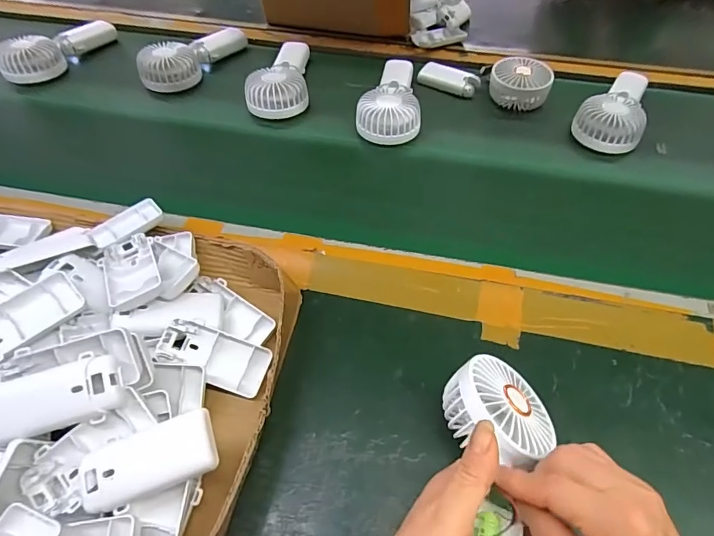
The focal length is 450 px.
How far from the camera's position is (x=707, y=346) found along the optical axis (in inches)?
15.78

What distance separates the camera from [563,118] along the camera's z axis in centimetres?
61.9

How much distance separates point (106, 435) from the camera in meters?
0.353

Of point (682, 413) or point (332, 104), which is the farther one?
point (332, 104)

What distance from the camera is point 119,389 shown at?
0.349m

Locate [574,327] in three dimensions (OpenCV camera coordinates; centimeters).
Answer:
(21.4, 5.8, 42.4)

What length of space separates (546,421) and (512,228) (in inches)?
10.57

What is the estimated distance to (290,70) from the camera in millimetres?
650

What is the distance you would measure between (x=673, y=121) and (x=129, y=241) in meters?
0.713

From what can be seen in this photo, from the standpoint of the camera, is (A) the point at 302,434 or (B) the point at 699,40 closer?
(A) the point at 302,434

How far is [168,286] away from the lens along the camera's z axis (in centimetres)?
41.9

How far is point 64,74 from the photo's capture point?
29.53 inches

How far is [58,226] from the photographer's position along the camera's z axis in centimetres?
51.8

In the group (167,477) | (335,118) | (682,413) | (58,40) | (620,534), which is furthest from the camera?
(58,40)

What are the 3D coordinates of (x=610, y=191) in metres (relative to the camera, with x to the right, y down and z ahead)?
(0.323, -0.097, 0.548)

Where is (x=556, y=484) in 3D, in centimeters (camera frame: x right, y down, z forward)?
(11.6, 12.6, 25.2)

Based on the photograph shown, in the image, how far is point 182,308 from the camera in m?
0.426

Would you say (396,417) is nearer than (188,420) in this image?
No

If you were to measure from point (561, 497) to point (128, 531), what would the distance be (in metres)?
0.284

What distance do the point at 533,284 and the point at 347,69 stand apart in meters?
0.483

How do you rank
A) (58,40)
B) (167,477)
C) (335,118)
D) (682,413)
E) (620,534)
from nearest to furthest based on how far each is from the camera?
(620,534), (167,477), (682,413), (335,118), (58,40)

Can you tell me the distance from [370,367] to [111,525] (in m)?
0.224

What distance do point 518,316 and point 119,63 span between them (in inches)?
30.39
